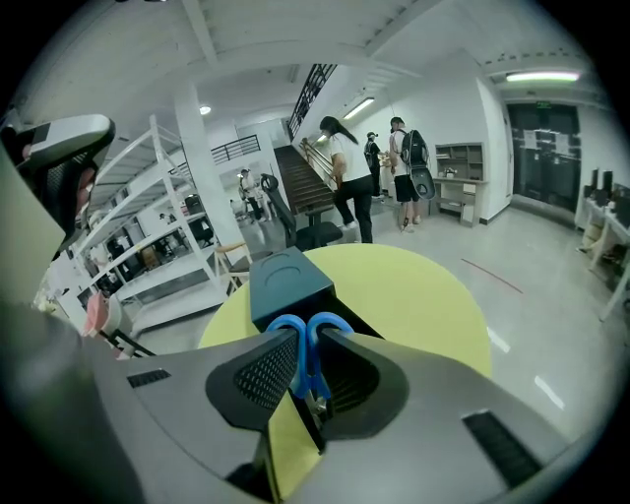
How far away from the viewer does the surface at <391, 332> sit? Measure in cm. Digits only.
21.1
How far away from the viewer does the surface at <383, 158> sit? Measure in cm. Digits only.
285.2
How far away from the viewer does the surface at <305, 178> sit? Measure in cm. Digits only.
410.3
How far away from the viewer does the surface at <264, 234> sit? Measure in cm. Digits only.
278.5
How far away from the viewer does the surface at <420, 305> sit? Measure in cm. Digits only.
23.3
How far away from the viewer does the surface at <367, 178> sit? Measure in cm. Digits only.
133.6
